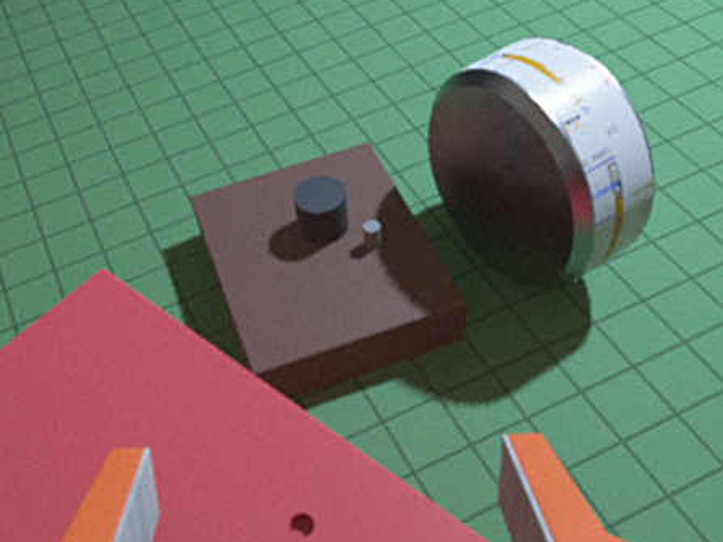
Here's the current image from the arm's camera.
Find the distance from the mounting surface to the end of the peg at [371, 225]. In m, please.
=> 0.01 m.
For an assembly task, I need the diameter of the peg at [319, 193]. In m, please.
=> 0.02 m.
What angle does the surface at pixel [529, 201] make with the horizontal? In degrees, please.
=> 90°.
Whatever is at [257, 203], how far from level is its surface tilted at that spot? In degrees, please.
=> 0°.
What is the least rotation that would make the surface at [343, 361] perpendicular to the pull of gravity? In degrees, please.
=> 90°.
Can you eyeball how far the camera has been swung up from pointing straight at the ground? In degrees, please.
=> 42°.
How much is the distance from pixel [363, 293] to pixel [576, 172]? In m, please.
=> 0.08 m.
